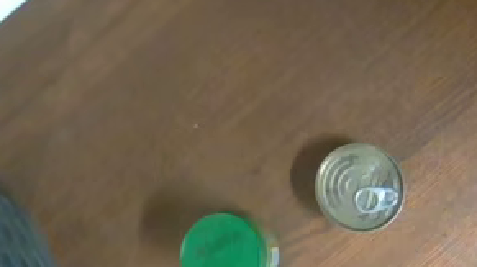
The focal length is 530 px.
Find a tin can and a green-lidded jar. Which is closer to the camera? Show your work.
Tin can: at (358, 174), depth ≈ 46.1 cm
Green-lidded jar: at (230, 251), depth ≈ 41.3 cm
Depths: 41.3 < 46.1
Closer: green-lidded jar
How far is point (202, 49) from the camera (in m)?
0.564
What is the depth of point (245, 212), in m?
0.502
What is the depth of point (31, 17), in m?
0.625
